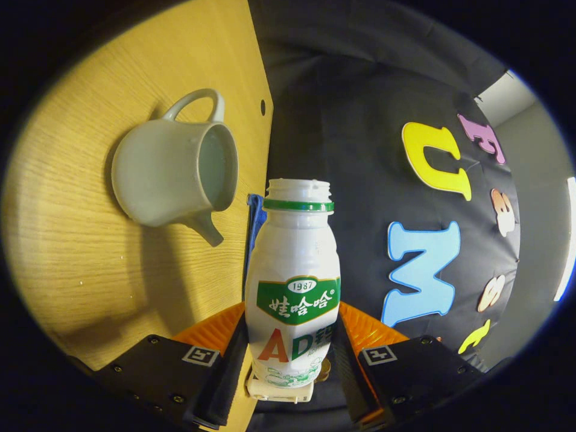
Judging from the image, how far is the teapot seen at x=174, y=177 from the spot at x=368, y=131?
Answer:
62.0 centimetres
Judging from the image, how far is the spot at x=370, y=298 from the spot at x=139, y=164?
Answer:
56.6 centimetres
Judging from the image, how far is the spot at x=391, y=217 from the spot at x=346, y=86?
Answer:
54.2 centimetres
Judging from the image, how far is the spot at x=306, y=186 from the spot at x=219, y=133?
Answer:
7.7 centimetres
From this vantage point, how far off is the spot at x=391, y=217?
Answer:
47.9 centimetres
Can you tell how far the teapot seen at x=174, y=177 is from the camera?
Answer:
8.7 centimetres
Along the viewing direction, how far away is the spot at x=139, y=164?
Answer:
8.2 centimetres
